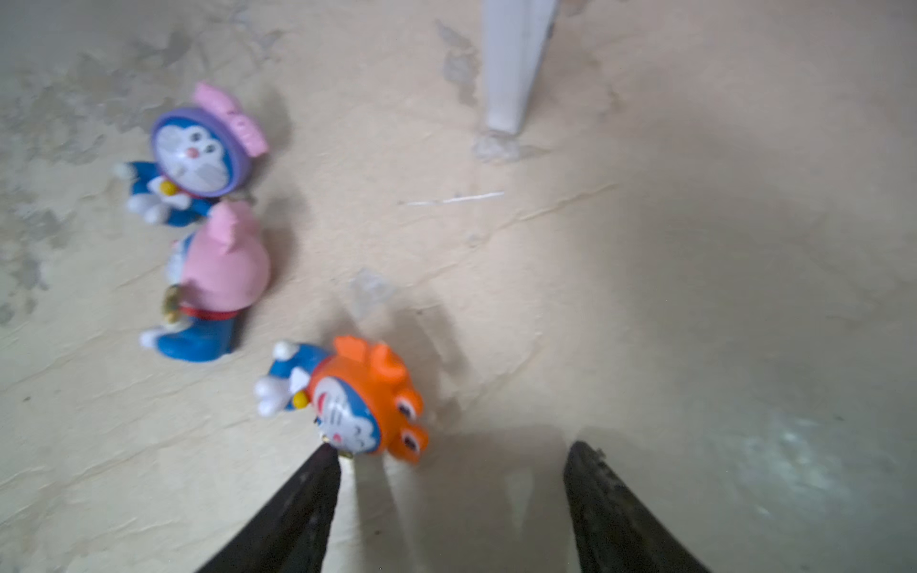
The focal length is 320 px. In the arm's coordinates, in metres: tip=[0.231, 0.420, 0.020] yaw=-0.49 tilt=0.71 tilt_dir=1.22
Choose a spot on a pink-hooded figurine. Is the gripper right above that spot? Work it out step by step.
Pink-hooded figurine: pixel (218, 269)
Going straight down, the gripper lands at: (453, 456)
Error right in the image ≈ -0.071 m
Error up in the image ≈ 0.054 m
Image right, in the arm's axes = (cos(yaw), sin(yaw)) = (cos(-0.49), sin(-0.49)) = (0.882, -0.471)
Image up, in the arm's axes = (-sin(yaw), cos(yaw)) = (0.471, 0.882)
Move = error right * image right + error up * image up = -0.071 * (0.882, -0.471) + 0.054 * (0.471, 0.882) = (-0.037, 0.081) m
Target = tip + move = (0.231, 0.420) + (-0.037, 0.081) = (0.194, 0.501) m
Distance to move = sqrt((-0.037)^2 + 0.081^2) = 0.089 m
Lined up (within 0.02 m)? 0.089 >= 0.02, so no
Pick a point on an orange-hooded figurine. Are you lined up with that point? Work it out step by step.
Orange-hooded figurine: pixel (358, 388)
Going straight down, the gripper lands at: (453, 456)
Error right in the image ≈ -0.022 m
Error up in the image ≈ 0.021 m
Image right, in the arm's axes = (cos(yaw), sin(yaw)) = (cos(-0.49), sin(-0.49)) = (0.882, -0.471)
Image up, in the arm's axes = (-sin(yaw), cos(yaw)) = (0.471, 0.882)
Move = error right * image right + error up * image up = -0.022 * (0.882, -0.471) + 0.021 * (0.471, 0.882) = (-0.010, 0.029) m
Target = tip + move = (0.231, 0.420) + (-0.010, 0.029) = (0.221, 0.449) m
Distance to move = sqrt((-0.010)^2 + 0.029^2) = 0.031 m
Lined up (within 0.02 m)? 0.031 >= 0.02, so no
